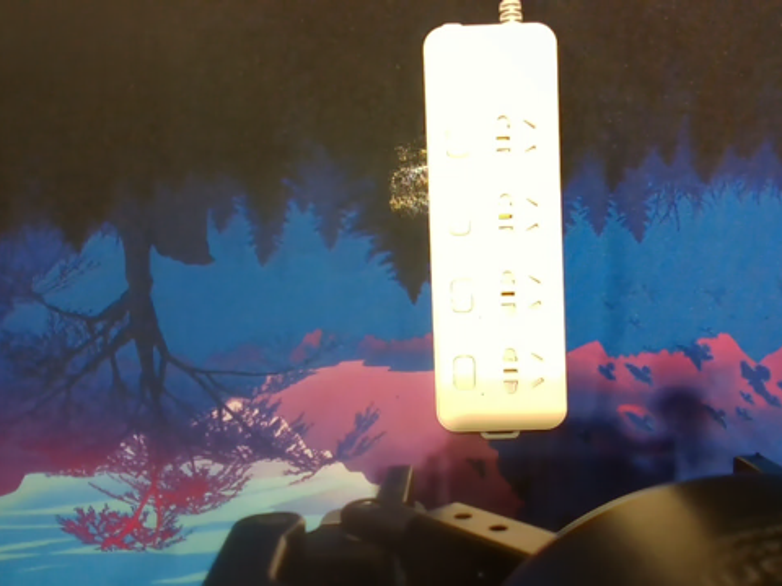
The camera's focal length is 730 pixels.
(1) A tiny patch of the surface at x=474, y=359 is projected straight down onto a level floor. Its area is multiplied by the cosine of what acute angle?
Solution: 3 degrees
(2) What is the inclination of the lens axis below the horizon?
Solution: 85 degrees
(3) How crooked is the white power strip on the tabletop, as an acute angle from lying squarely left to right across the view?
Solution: 88 degrees
